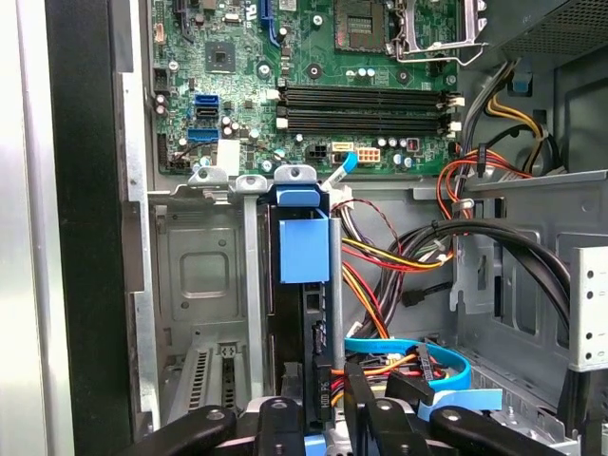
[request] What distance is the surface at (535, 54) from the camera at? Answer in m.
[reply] 0.300 m
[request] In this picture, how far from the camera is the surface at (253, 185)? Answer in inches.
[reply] 5.8 in
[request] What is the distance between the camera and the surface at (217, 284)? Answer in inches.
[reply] 11.8 in
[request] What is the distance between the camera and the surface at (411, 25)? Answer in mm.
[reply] 298 mm
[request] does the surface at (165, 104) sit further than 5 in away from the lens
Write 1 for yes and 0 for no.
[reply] 1
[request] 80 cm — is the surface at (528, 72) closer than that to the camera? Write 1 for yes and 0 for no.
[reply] 1
